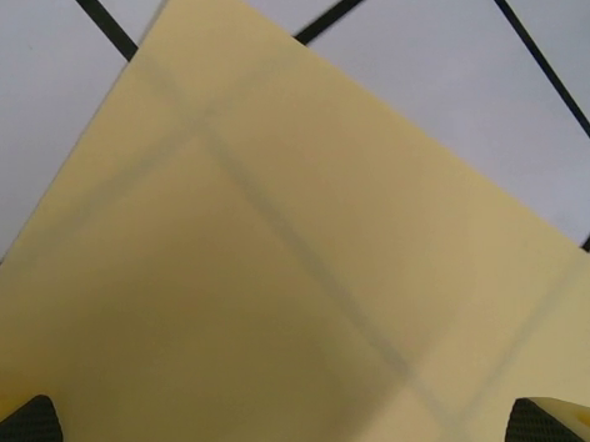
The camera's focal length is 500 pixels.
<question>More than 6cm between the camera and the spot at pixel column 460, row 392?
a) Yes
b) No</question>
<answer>a) Yes</answer>
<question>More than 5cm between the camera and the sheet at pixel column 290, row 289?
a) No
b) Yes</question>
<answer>b) Yes</answer>
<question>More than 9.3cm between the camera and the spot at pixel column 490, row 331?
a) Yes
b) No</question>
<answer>a) Yes</answer>
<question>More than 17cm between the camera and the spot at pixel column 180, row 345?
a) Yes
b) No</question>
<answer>b) No</answer>
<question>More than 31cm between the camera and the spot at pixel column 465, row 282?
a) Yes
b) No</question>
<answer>b) No</answer>
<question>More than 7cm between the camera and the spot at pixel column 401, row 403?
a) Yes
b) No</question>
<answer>a) Yes</answer>
